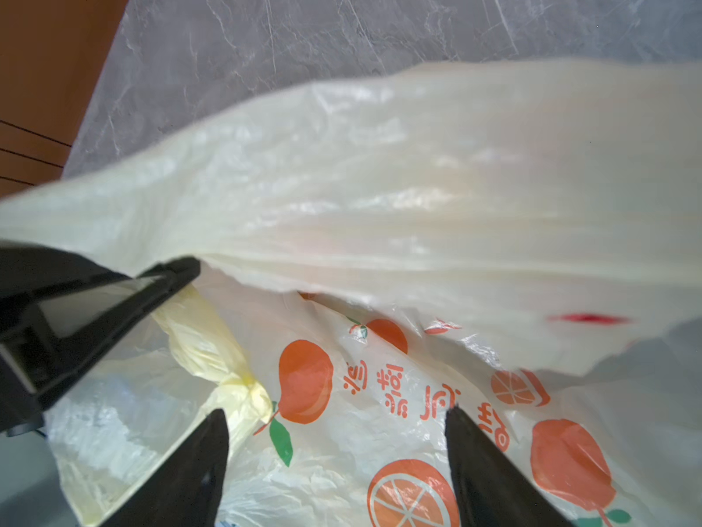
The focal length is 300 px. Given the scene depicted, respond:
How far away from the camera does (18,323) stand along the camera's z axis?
3.57 inches

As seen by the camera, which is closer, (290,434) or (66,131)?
(290,434)

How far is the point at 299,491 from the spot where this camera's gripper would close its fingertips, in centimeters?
12.3

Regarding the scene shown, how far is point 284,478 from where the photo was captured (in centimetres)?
18.3

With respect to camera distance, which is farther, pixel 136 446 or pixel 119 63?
pixel 119 63

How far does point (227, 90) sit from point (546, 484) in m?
0.43

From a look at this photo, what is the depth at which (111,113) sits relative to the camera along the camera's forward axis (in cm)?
38.8

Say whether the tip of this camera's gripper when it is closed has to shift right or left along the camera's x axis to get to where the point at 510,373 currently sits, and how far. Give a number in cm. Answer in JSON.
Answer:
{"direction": "right", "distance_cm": 13.6}

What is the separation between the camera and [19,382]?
0.10 meters

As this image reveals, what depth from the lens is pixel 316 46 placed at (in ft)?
1.02

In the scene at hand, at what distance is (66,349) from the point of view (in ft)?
0.38

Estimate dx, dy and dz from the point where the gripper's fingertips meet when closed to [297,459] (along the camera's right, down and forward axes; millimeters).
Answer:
(-30, 70, 97)

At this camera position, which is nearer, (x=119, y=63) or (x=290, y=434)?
(x=290, y=434)

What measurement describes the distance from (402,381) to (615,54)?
0.30m

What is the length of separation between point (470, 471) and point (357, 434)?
15.5 centimetres

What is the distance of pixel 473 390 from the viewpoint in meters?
0.22

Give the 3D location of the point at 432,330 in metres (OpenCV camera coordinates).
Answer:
(0.071, 0.055, 0.266)

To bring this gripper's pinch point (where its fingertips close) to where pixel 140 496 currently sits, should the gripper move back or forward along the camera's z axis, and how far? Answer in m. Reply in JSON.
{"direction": "back", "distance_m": 0.034}

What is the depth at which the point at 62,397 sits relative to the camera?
0.12m

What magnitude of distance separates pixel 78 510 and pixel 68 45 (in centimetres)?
55.2

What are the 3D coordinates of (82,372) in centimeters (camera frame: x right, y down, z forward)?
(-11.4, 4.3, 12.1)

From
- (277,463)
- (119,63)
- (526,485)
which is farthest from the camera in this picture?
(119,63)

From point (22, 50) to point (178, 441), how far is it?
545 mm

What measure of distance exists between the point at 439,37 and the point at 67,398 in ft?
1.19

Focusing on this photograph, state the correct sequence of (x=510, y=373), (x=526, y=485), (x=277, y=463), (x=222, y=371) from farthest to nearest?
(x=510, y=373), (x=277, y=463), (x=222, y=371), (x=526, y=485)

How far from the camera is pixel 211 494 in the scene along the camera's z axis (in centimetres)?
8.3

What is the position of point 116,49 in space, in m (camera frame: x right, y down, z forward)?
(-0.329, -0.281, 0.390)
